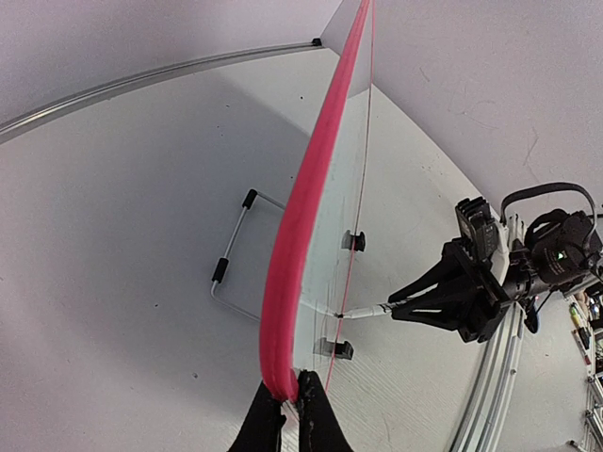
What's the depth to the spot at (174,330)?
I'd estimate 11.3 in.

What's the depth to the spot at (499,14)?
I'd estimate 20.9 in.

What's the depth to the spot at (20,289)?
I'd estimate 9.0 in.

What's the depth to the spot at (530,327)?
I'd estimate 21.1 in.

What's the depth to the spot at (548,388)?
I'd estimate 18.5 in.

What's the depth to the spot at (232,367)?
I'd estimate 11.5 in.

